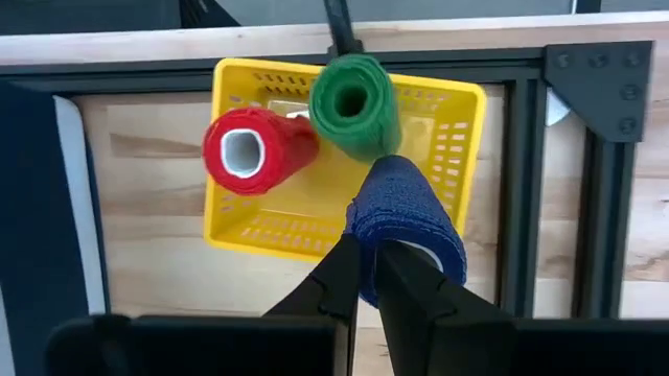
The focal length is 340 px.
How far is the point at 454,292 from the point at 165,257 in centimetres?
26.4

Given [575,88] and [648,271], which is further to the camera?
[648,271]

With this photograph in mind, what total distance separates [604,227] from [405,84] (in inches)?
6.62

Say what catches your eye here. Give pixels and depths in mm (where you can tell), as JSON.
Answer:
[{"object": "red cylinder", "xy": [256, 149], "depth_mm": 159}, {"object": "white hollow core", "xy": [428, 257]}, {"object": "green cylinder", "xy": [355, 104]}, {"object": "yellow tray", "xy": [274, 227], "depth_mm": 235}, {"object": "dark blue roll", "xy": [406, 221], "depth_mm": 98}]

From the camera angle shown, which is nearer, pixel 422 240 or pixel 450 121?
pixel 422 240

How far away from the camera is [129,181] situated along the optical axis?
0.875 feet

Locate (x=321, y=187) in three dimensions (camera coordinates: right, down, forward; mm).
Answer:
(-10, -2, 250)

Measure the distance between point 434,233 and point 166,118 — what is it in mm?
234

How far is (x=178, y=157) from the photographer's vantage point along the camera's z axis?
261 millimetres

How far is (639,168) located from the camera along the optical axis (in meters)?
0.232

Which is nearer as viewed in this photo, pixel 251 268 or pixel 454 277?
pixel 454 277

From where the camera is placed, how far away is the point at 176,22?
571mm

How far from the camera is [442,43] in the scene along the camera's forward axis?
23.3 cm

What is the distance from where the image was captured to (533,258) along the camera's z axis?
0.758 feet

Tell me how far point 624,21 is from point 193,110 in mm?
305

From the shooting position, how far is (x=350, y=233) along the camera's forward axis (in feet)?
0.340

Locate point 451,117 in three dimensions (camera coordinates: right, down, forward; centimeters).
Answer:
(7.4, -4.6, 21.6)

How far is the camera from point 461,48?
0.232 metres
